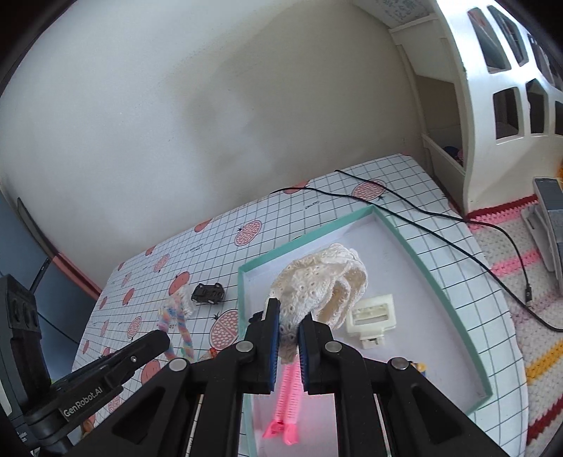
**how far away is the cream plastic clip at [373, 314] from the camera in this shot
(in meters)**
0.20

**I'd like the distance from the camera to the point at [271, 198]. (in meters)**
0.50

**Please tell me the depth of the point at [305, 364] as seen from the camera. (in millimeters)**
73

